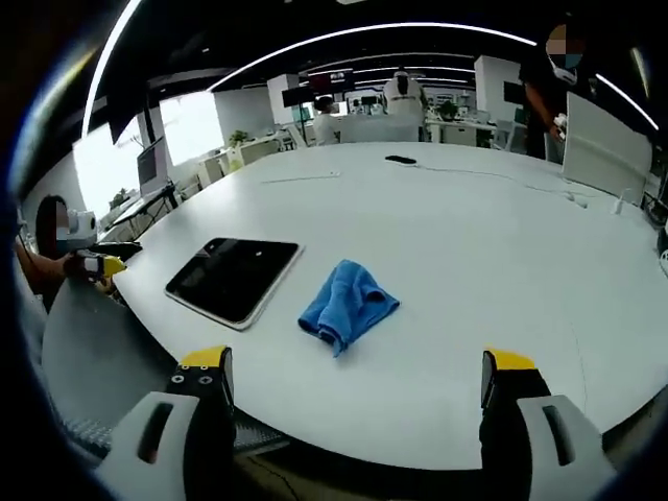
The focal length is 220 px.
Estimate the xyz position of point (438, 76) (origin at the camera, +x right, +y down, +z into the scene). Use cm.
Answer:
(224.4, -431.7, 371.4)

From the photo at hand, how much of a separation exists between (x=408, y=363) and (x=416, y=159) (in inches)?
27.37

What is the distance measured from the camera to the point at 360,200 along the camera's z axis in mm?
449

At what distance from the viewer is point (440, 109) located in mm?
2442

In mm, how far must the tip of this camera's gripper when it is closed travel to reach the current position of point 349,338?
59

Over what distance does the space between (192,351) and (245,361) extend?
0.084m

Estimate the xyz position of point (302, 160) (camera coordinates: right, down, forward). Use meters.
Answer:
(-0.201, -0.419, 0.912)

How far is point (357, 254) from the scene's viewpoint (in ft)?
0.989

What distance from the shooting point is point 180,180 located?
3474mm

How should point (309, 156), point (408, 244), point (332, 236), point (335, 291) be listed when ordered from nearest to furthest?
point (335, 291) → point (408, 244) → point (332, 236) → point (309, 156)

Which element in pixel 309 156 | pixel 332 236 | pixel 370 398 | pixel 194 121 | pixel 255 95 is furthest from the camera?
pixel 255 95

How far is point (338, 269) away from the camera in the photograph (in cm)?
25.7

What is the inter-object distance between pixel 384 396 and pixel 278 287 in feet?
0.593

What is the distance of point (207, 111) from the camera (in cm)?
352.2

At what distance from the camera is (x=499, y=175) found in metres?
0.513

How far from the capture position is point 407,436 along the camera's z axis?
11.7 cm

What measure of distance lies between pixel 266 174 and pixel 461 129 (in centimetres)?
258.1

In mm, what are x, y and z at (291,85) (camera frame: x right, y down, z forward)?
(-1430, -4358, 4328)

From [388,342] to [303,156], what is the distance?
103.4 centimetres

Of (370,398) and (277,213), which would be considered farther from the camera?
(277,213)

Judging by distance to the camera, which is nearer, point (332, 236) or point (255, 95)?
point (332, 236)

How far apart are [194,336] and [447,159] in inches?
32.93

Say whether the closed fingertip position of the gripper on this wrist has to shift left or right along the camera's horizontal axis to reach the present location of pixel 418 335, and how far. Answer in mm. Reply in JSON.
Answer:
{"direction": "right", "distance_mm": 56}

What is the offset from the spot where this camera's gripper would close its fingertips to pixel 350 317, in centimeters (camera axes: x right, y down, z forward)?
(-0.8, 0.5, 7.2)

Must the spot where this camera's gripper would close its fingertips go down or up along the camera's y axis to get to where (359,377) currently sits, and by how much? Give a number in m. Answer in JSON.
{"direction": "down", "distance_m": 0.050}

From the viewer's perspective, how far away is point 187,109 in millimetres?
3089

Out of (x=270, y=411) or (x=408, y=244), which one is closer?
(x=270, y=411)
